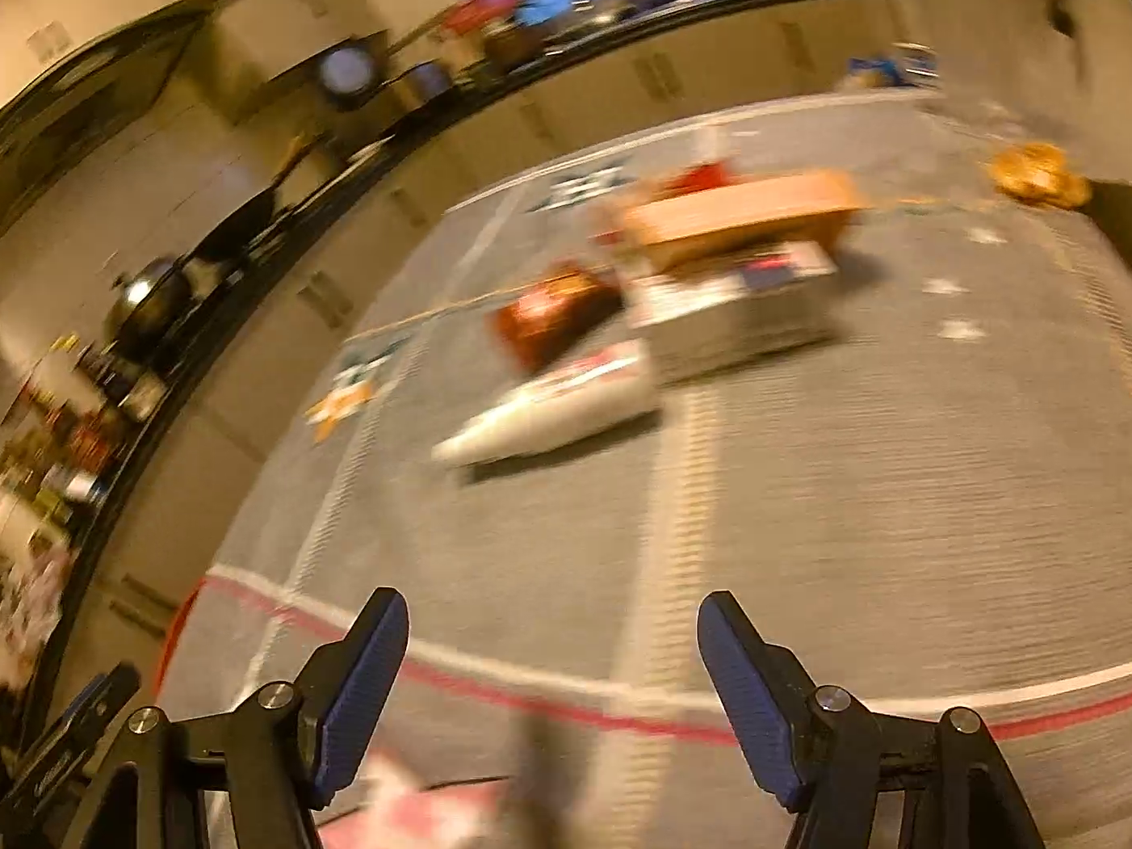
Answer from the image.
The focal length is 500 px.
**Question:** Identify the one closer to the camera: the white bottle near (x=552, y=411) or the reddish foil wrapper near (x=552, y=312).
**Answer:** The white bottle.

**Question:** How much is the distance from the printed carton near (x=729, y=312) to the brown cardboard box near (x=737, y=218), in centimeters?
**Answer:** 3.9 cm.

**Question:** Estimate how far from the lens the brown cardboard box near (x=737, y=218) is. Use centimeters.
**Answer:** 16.6 cm.

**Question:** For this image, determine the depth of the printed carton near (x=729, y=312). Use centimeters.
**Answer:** 17.3 cm.

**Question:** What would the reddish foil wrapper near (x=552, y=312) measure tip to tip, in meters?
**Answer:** 0.066 m.

